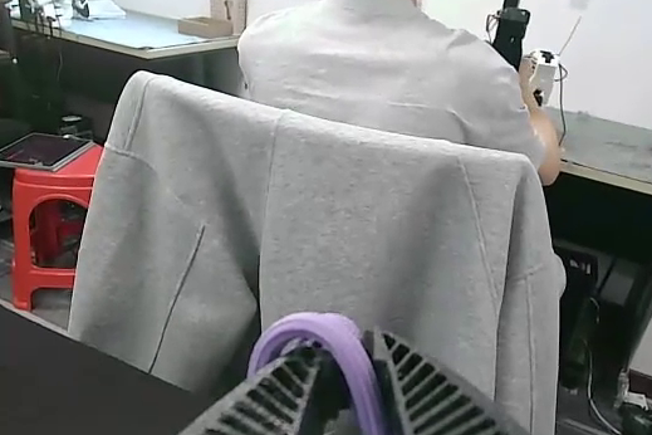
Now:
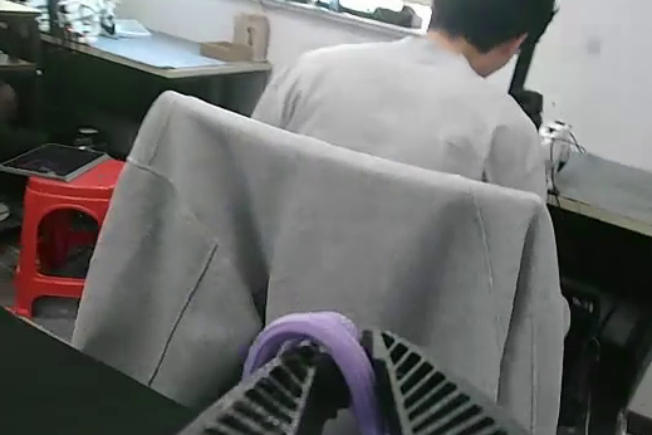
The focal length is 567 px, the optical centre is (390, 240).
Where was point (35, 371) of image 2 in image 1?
[30, 364]
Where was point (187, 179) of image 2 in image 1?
[169, 161]
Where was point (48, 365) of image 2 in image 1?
[42, 357]
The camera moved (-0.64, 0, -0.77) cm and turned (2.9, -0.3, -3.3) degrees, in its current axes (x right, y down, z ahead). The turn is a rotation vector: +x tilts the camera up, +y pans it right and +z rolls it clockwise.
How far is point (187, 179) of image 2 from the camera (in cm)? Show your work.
Same point in image 1: (169, 161)
Lens distortion: small
With the camera's turn undone = (169, 161) rotated by (-2.9, 0.3, 3.3) degrees = (178, 178)
Disparity in x = 178 - 187 = -9 px, too small to triangulate
Estimated depth ≈ 56.7 cm
